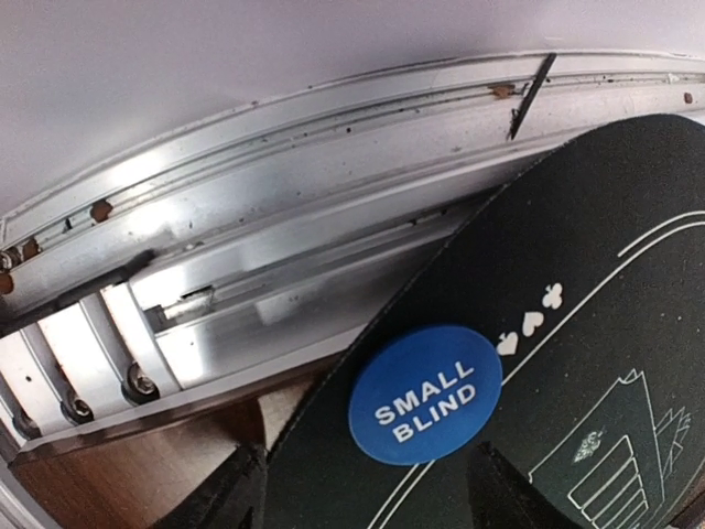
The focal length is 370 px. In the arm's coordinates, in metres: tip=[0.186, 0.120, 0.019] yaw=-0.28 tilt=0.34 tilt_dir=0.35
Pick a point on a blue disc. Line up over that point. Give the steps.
Blue disc: at (424, 397)
Spot straight below the gripper: (360, 451)
Offset right in the image ≈ 0.018 m
Offset up in the image ≈ 0.016 m
Image right, in the arm's axes = (cos(yaw), sin(yaw)) = (cos(-0.28), sin(-0.28)) = (0.961, -0.276)
Image up, in the arm's axes = (-sin(yaw), cos(yaw)) = (0.276, 0.961)
Move = offset right × image right + offset up × image up = 0.018 × (0.961, -0.276) + 0.016 × (0.276, 0.961) = (0.022, 0.010) m
Goal = tip + move = (0.186, 0.120) + (0.022, 0.010) = (0.208, 0.130) m
Distance to move = √(0.022² + 0.010²) = 0.024 m
Lined up before moving (within 0.02 m)? 0.024 ≥ 0.02, so no
